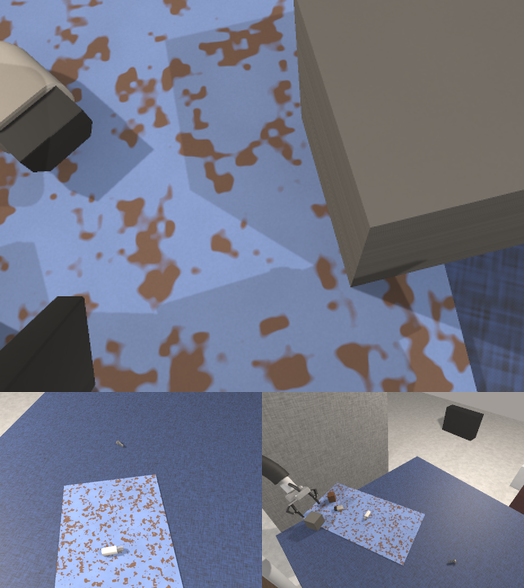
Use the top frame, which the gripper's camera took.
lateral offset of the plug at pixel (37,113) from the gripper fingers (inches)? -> 3.2 left
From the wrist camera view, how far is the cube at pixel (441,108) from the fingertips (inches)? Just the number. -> 2.0
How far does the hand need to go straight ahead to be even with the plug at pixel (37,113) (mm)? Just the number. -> 63
